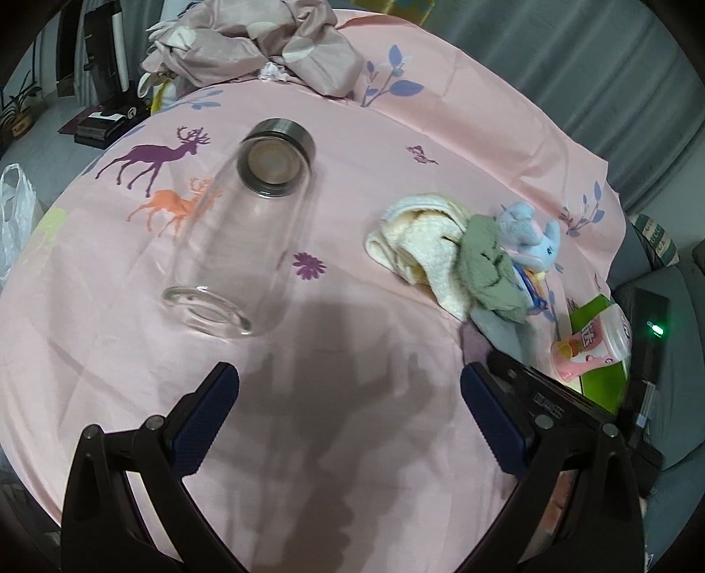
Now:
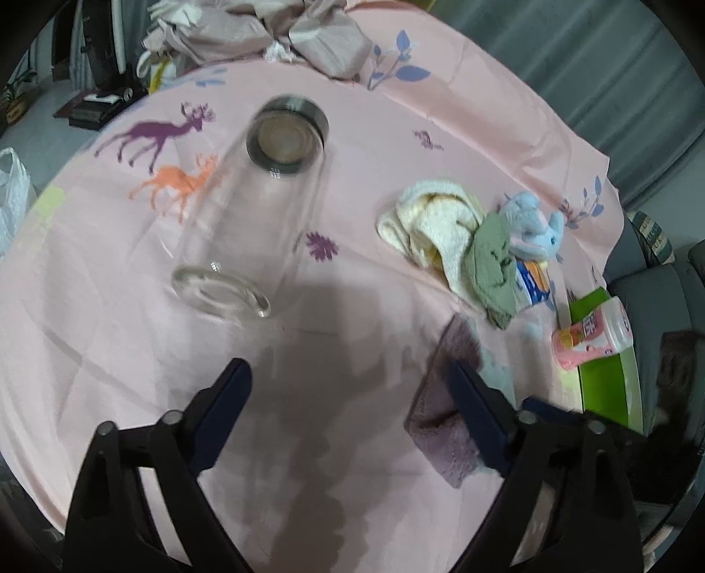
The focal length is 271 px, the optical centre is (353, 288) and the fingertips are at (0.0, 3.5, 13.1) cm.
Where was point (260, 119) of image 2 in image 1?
[248, 143]
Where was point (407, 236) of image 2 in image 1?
[394, 253]
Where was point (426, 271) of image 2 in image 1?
[414, 287]
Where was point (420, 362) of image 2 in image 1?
[405, 378]
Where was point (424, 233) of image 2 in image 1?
[407, 251]
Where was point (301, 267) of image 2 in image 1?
[289, 286]
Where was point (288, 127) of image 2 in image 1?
[275, 150]
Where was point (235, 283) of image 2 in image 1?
[221, 304]
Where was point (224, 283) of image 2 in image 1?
[210, 303]
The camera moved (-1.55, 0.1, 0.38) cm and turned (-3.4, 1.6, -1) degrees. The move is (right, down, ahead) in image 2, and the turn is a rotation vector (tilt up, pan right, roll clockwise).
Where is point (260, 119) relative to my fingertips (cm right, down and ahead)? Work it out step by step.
Same point in image 1: (248, 143)
Lens distortion: significant, but it mostly cancels in the depth
Corrected for the turn = (248, 143) rotated by (3.4, -1.6, 1) degrees = (238, 118)
Disparity in x = 238 − 260 = -22 px
Pixels from centre = 238 − 353 = -115 px
Depth = (focal length × move right − pixels from centre × move ahead) / disparity = (271 × (-1.55) − (-115) × 0.38) / (-22) = (-420.05 − (-43.7)) / (-22) = -376.35 / (-22) = 17.1 cm
Right of the camera ≈ -7.2 cm
Down from the camera ≈ -13.2 cm
Offset = (right, down, depth) − fingertips = (-7.2, -13.2, 17.1) − (0.0, 3.5, 13.1) = (-7.2, -16.7, 4.0) cm
If I closed now, would that point be between the fingertips? no
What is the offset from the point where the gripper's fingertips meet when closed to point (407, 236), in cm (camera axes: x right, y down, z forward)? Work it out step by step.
Same point in image 1: (394, 253)
Lens distortion: small
Corrected for the turn = (394, 253) rotated by (3.4, -1.6, 1) degrees = (387, 237)
Disparity in x = 387 − 407 = -20 px
Pixels from centre = 387 − 353 = 34 px
Depth = (focal length × move right − pixels from centre × move ahead) / disparity = (271 × (-1.55) − 34 × 0.38) / (-20) = (-420.05 − 12.92) / (-20) = -432.97 / (-20) = 21.6 cm
Right of the camera ≈ 4.4 cm
Down from the camera ≈ -4.3 cm
Offset = (right, down, depth) − fingertips = (4.4, -4.3, 21.6) − (0.0, 3.5, 13.1) = (4.4, -7.8, 8.5) cm
If I closed now, would that point be between the fingertips? no
